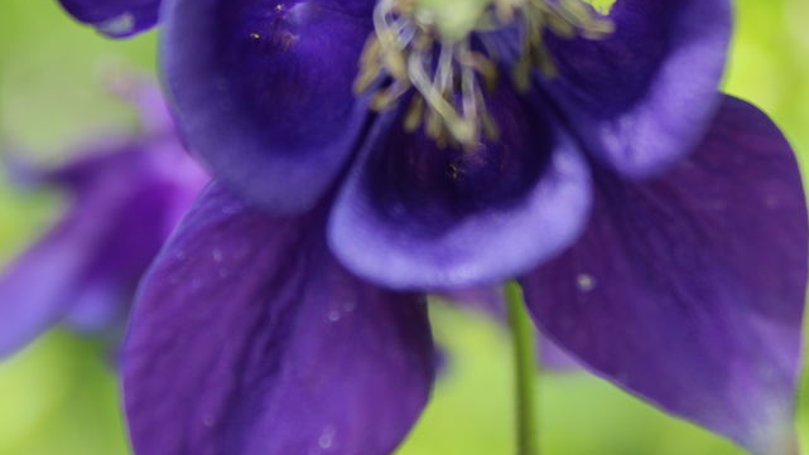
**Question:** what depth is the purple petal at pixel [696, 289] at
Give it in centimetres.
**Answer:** Approx. 10.8 centimeters.

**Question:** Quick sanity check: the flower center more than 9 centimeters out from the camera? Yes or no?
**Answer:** Yes.

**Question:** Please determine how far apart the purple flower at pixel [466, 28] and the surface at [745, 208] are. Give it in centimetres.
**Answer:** Approx. 1.5 centimeters.

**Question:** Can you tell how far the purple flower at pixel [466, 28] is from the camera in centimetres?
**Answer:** Approx. 11.3 centimeters.

